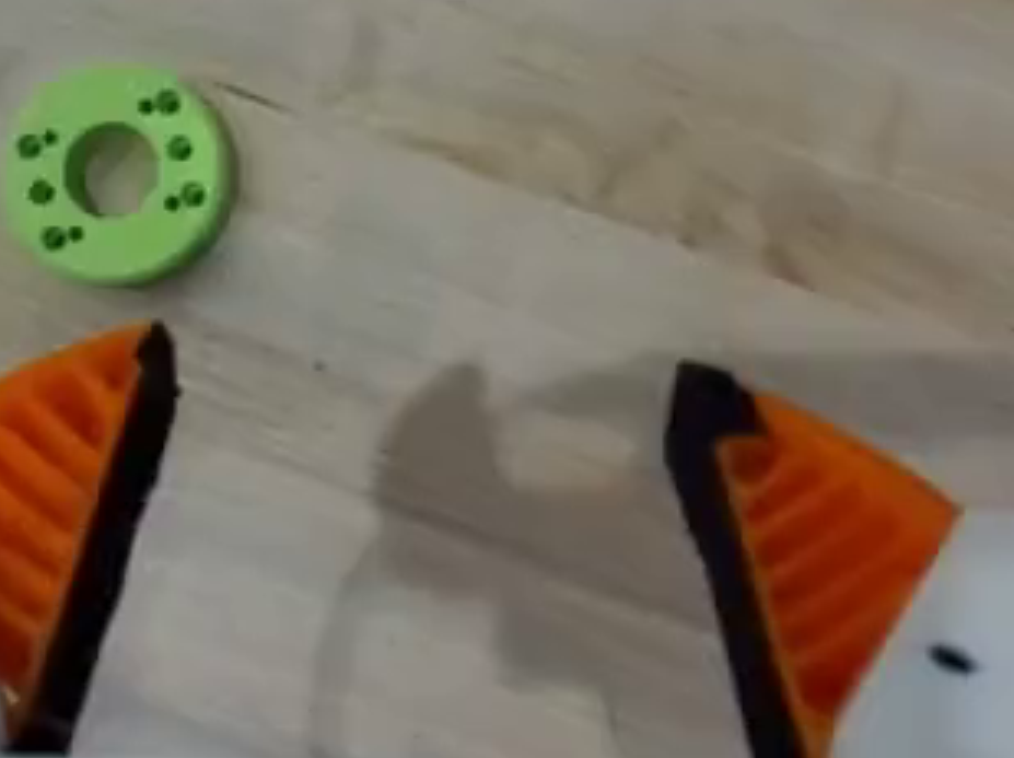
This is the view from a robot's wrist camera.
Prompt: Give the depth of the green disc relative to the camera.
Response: 46.4 cm

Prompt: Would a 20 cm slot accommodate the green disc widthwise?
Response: yes

